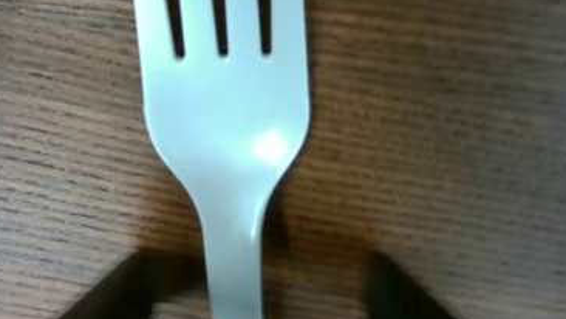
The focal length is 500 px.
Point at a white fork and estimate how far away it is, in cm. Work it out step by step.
Pixel: (226, 104)
Edges: (145, 101), (306, 86)
Apparent span = sqrt((306 - 145)^2 + (101 - 86)^2) = 162 px
Physical span: about 2.7 cm
Distance from the camera = focal length * physical span / apparent span = 500 * 2.7 / 162 = 8.3 cm
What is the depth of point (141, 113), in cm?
8.9
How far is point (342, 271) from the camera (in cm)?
9.9
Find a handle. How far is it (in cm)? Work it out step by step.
Pixel: (234, 251)
Edges: (209, 296), (262, 295)
Apparent span = sqrt((262 - 209)^2 + (296 - 295)^2) = 53 px
Physical span: about 1.0 cm
Distance from the camera = focal length * physical span / apparent span = 500 * 1.0 / 53 = 9.4 cm
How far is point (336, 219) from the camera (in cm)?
9.5
